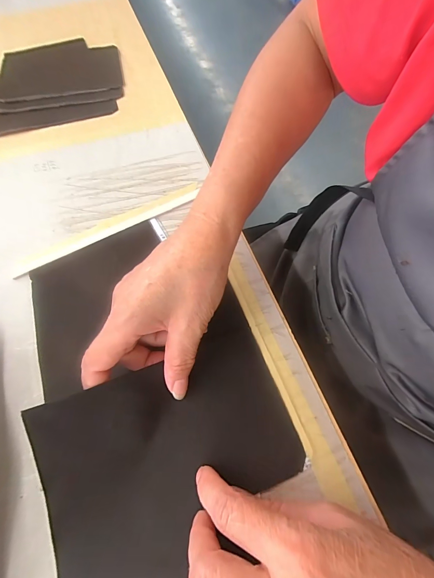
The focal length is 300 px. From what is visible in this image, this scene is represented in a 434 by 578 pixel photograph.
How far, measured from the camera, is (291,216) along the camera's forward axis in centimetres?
51.2

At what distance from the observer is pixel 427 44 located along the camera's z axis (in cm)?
16.4

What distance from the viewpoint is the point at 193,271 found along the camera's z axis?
19.7 cm

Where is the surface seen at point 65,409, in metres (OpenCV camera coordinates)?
(-0.100, 0.079, 0.205)

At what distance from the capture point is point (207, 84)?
5.214ft

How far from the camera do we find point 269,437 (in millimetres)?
232

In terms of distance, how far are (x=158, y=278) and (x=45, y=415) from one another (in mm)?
115

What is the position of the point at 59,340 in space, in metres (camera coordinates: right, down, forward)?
(-0.136, 0.043, 0.262)

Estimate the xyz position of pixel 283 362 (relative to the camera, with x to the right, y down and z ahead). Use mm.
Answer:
(55, 60, 252)

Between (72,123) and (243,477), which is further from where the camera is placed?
(72,123)

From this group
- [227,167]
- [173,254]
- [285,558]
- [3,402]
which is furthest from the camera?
[3,402]

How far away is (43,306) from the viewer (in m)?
0.274

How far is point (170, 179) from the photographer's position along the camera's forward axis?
339mm

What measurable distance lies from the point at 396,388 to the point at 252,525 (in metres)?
0.198

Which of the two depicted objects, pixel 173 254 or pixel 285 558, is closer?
pixel 285 558

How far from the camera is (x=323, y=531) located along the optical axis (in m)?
0.157

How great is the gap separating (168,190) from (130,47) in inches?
11.92

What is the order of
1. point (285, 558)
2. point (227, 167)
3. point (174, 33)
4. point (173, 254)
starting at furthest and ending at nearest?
point (174, 33) > point (227, 167) > point (173, 254) > point (285, 558)

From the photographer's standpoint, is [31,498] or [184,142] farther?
[184,142]

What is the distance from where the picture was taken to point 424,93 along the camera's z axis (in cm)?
17.9

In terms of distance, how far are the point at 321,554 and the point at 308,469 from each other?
0.248 ft

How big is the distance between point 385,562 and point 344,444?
8.1cm

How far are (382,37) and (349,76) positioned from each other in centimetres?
3.3
